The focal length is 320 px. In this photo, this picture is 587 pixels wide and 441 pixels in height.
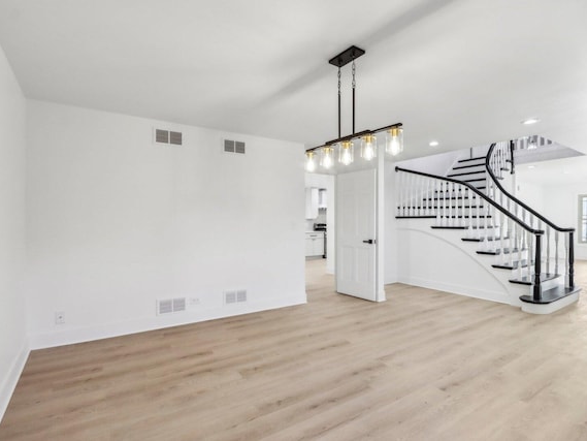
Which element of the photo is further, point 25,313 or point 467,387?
point 25,313

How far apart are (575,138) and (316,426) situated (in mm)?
5328

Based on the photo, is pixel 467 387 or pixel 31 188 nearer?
pixel 467 387

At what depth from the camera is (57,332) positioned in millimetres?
3396

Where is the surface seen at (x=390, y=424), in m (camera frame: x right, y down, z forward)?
(0.62, 1.30, 2.05)

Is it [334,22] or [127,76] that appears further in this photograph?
[127,76]

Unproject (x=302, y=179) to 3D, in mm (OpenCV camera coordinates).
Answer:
(149, -651, 5108)

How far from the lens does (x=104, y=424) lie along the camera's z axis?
2.09 metres

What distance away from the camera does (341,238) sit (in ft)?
18.9

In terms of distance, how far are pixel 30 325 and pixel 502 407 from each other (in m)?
4.25

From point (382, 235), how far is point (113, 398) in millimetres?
4064

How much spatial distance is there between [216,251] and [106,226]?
1.31m

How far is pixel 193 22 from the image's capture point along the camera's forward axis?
2.02 metres

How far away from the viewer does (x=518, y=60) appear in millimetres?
2458

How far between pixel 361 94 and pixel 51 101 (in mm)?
3176

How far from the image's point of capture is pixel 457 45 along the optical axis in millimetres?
2258

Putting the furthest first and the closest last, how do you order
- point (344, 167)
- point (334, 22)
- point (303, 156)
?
point (344, 167) → point (303, 156) → point (334, 22)

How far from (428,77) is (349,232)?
3.21 m

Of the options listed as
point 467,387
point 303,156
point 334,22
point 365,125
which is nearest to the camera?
point 334,22

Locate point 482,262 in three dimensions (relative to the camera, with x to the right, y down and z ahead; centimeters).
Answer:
(309, 69, 527)

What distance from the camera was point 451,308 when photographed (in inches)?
185

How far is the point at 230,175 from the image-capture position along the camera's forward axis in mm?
4449

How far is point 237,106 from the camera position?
3486 millimetres
